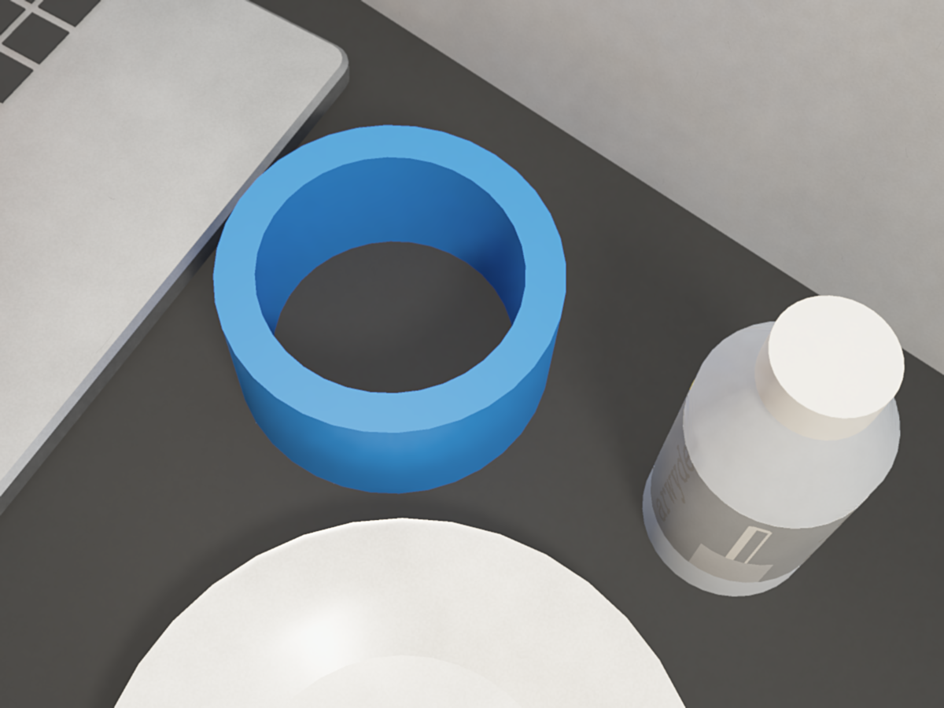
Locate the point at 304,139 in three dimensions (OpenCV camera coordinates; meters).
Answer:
(-0.057, -0.073, 0.426)

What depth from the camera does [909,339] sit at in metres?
0.394

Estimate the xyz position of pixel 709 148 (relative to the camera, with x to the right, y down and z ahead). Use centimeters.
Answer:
(7.4, -6.4, 38.8)

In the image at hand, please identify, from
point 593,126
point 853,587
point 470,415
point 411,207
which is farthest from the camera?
point 593,126

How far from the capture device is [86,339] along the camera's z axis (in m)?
0.377

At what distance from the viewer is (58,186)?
40.1 centimetres

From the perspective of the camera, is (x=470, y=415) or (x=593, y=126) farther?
(x=593, y=126)

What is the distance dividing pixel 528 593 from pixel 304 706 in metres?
0.068

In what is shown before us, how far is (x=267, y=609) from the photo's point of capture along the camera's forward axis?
0.342m

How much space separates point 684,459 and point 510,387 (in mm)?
51

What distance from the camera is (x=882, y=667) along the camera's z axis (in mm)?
355

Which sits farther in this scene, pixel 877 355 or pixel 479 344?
pixel 479 344

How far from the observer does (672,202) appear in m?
0.421

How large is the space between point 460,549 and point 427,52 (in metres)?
0.189

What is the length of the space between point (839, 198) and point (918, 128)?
0.043m

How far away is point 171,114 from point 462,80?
101 mm

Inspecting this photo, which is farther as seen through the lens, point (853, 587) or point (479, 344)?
point (479, 344)

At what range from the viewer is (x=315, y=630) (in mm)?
344

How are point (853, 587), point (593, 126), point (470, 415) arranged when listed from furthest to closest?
point (593, 126) > point (853, 587) > point (470, 415)

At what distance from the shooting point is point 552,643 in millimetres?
342

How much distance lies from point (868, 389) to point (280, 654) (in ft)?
0.563

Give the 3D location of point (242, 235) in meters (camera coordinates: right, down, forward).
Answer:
(-0.065, -0.034, 0.354)

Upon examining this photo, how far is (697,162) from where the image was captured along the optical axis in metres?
0.397
